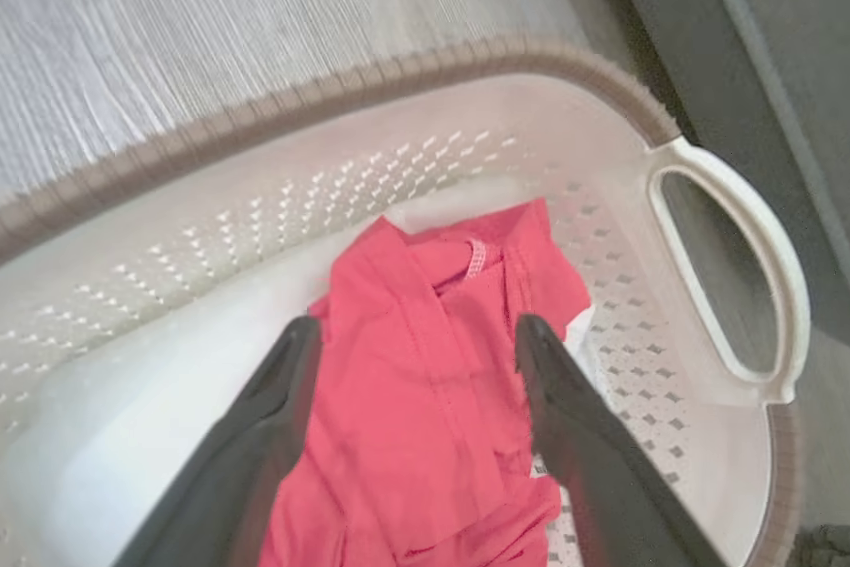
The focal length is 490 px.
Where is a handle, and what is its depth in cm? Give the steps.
Position in the image: (677, 157)
Endpoints: (679, 137), (793, 385)
Span in the image = √((793 − 679)² + (385 − 137)²) = 273 px
Real span ≈ 10.4 cm
Depth = focal length × real span / span in the image = 490 × 10.4 / 273 = 18.7 cm
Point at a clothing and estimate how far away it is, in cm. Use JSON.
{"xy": [415, 509], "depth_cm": 20.4}
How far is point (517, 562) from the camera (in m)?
0.226
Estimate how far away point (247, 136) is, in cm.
13.4
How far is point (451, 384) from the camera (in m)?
0.204
